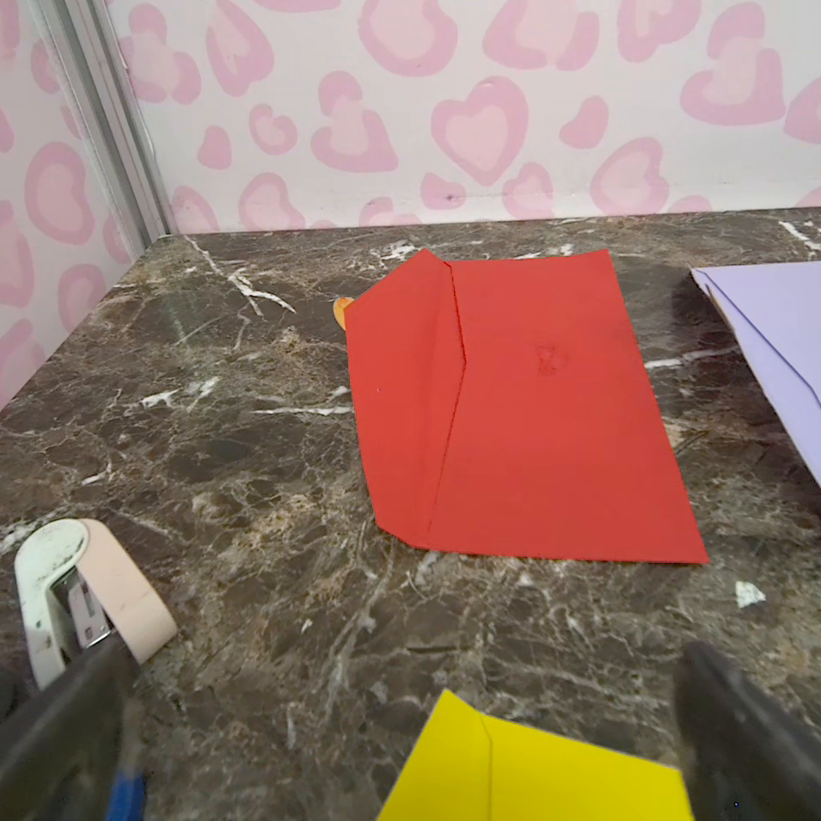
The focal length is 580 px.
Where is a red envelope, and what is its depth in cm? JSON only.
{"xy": [517, 456], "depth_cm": 25.9}
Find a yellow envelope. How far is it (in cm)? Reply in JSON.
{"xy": [506, 792], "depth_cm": 16.6}
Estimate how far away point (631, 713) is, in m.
0.179
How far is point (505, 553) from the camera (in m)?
0.225
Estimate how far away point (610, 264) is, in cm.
37.1
